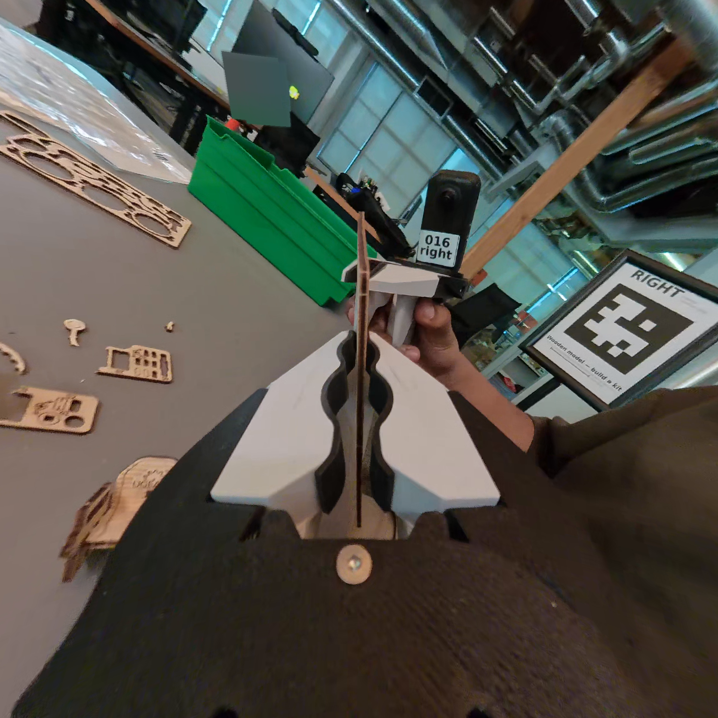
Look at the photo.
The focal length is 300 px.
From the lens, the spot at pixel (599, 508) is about 0.239m away.
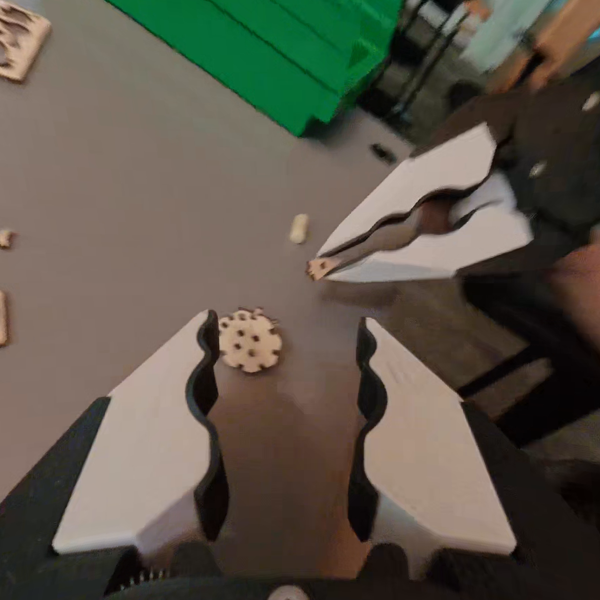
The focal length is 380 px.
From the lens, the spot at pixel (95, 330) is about 0.173m away.
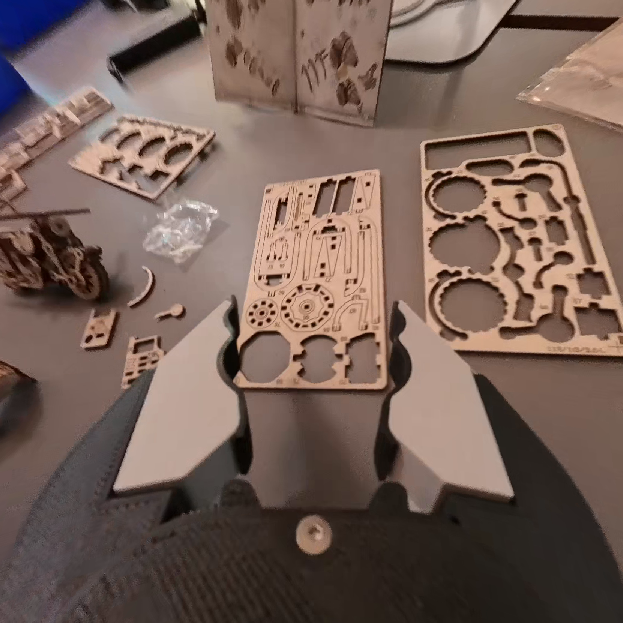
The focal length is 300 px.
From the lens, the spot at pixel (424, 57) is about 0.278m away.
